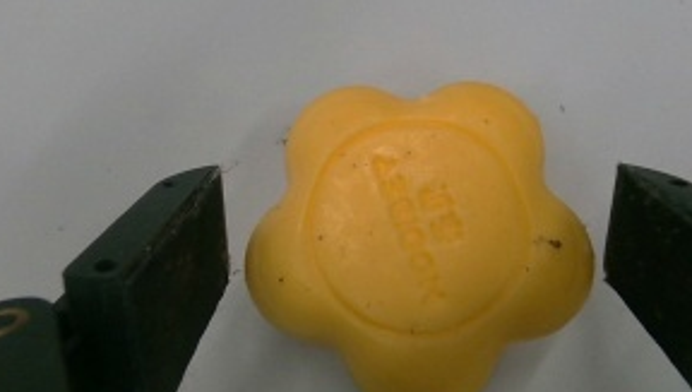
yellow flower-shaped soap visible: Yes
